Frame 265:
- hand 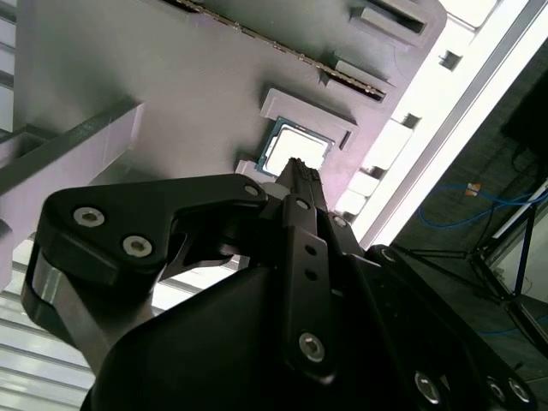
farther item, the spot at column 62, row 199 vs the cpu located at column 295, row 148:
The cpu located at column 295, row 148.
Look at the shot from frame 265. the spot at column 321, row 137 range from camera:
20.2 cm.
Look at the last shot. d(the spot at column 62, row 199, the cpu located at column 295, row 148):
14.5 cm.
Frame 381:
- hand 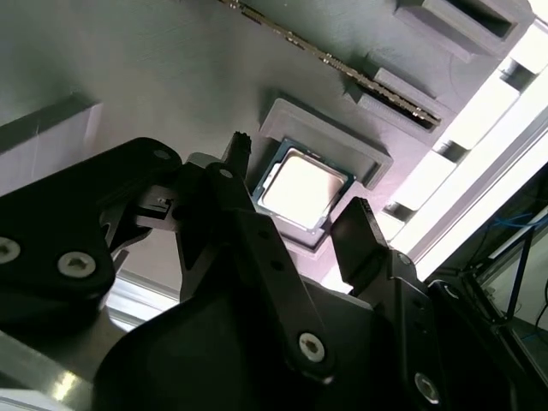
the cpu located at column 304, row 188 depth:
15.2 cm.
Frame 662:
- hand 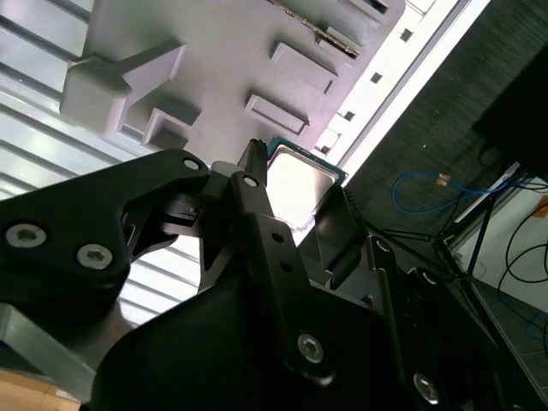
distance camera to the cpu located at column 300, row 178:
14.7 cm.
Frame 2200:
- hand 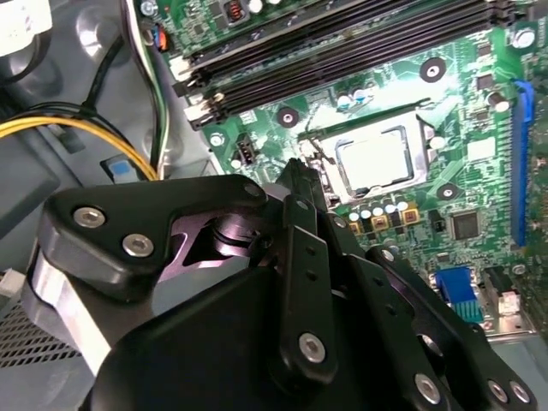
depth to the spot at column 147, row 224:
7.9 cm.
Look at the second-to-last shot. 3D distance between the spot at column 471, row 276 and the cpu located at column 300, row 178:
114.2 cm.
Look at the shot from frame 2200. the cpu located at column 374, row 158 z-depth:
19.0 cm.
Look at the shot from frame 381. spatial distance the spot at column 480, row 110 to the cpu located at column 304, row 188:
8.8 cm.
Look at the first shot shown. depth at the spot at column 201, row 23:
18.3 cm.
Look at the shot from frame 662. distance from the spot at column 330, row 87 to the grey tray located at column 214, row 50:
10.1 cm.
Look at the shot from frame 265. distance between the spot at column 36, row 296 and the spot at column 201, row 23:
16.0 cm.
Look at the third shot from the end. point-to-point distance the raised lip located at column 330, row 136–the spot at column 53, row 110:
11.1 cm.
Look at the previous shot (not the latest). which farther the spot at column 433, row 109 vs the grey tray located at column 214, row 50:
The spot at column 433, row 109.
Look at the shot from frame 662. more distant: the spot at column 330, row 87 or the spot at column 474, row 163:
The spot at column 474, row 163.
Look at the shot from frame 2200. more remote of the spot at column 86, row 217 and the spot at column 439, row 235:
The spot at column 439, row 235.
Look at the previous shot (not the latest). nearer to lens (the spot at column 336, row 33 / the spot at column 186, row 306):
The spot at column 186, row 306.
